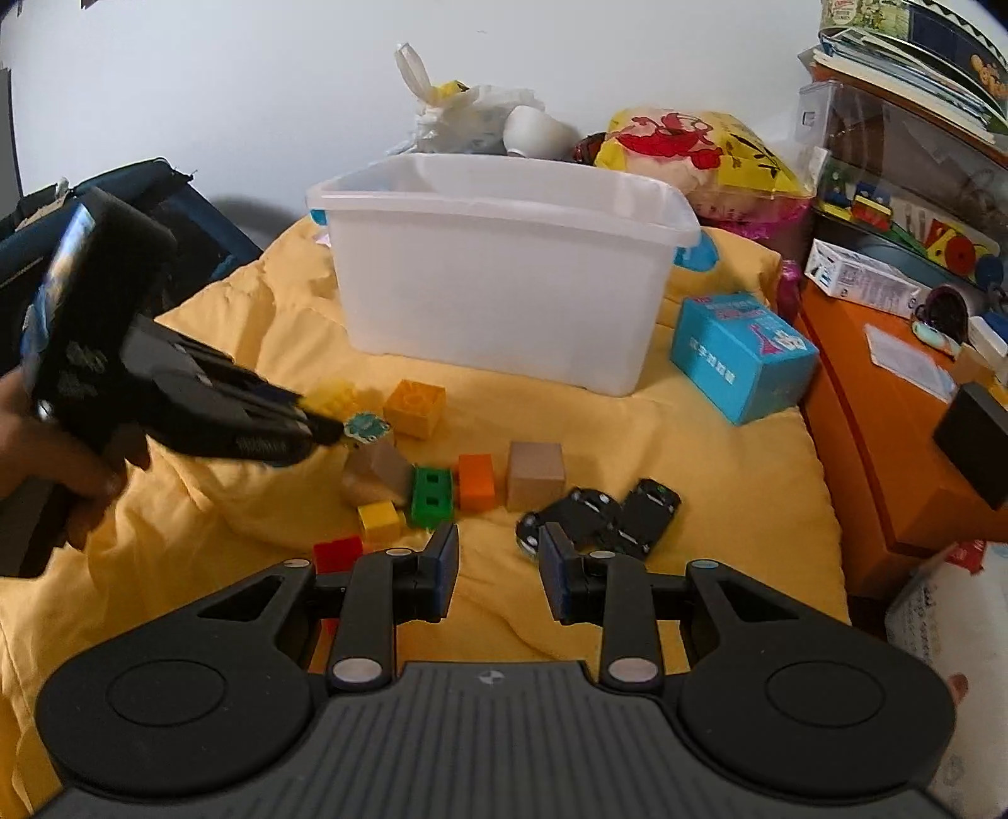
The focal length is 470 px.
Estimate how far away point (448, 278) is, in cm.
31.6
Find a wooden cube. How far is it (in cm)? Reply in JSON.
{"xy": [534, 473], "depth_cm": 25.3}
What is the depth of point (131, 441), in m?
0.158
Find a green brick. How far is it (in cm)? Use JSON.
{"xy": [432, 495], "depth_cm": 25.4}
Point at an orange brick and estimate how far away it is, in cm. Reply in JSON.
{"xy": [476, 482], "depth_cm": 26.1}
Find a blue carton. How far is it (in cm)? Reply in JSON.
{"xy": [741, 353], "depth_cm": 31.7}
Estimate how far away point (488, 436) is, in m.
0.310
